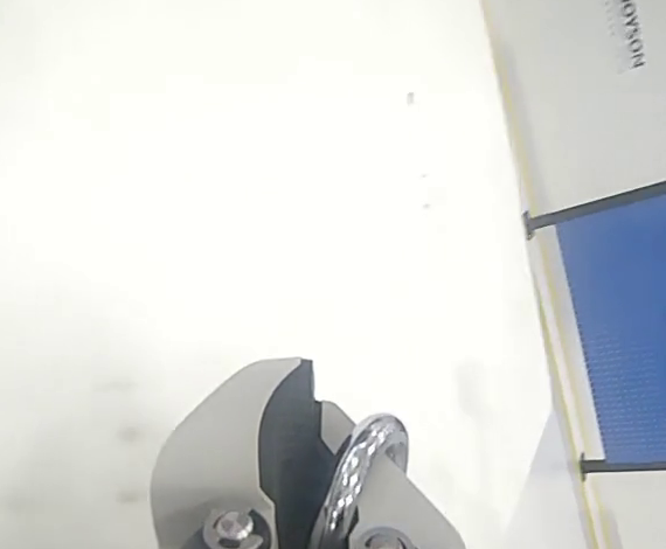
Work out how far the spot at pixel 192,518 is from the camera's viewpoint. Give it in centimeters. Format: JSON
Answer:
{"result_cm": 9.2}
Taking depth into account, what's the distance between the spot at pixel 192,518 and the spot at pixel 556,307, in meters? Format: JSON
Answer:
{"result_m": 3.211}
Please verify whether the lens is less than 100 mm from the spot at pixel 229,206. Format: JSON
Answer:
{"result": false}
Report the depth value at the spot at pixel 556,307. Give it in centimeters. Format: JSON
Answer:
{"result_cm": 305.3}
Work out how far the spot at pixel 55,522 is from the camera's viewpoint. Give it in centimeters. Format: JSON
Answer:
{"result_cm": 12.4}
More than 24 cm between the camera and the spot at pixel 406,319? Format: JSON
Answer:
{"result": true}
